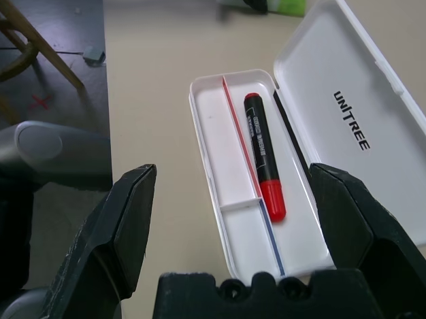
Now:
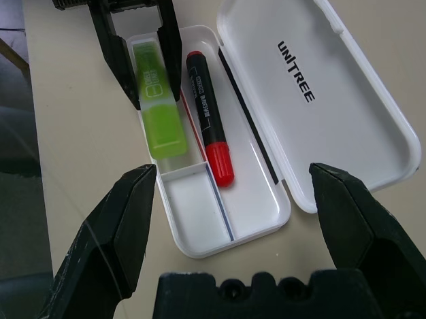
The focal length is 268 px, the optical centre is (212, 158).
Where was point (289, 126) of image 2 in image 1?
hidden
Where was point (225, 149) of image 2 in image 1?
[279, 187]
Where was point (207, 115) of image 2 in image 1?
[263, 153]
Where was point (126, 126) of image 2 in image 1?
[187, 158]
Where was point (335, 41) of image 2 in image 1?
[394, 99]
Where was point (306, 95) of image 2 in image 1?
[361, 143]
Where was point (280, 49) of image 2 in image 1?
[336, 98]
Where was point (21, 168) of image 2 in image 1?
[79, 182]
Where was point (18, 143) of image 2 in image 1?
[80, 161]
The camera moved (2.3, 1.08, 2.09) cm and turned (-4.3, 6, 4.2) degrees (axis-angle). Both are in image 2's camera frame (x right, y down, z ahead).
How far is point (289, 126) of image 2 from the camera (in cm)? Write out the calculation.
In image 1: hidden, so can't triangulate
Depth by eye ≈ 19.9 cm
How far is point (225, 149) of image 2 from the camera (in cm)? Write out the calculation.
In image 1: (279, 187)
Lens distortion: small
Corrected for the turn = (279, 187) rotated by (4.3, -6, -4.2) degrees = (251, 163)
Parallax in x = 251 - 225 = 26 px
Pixels from centre = 251 - 212 = 39 px
Depth = (focal length * move right - pixels from centre * move ahead) / parallax = (268 * 2.3 - 39 * 2.09) / 26 = (616.4 - 81.51) / 26 = 534.89 / 26 = 20.6 cm
